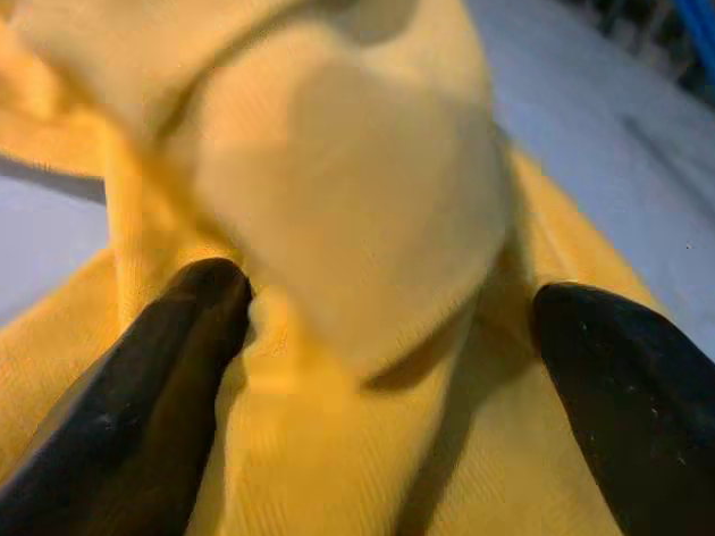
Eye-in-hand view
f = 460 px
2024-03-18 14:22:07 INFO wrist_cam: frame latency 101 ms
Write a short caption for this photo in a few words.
Gripper fingers at a yellow cloth
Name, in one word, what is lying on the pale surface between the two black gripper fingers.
Cloth
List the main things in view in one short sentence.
A crumpled yellow cloth, two black gripper fingers and a pale surface are in view.
How far away from the viewer does the cloth at pixel column 370, row 199 sit (mm)? Answer in JSON.
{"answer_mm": 68}
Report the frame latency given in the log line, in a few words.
101 ms
The surface at column 502, row 306 is how far from the camera (mm)? Answer in JSON.
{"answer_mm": 100}
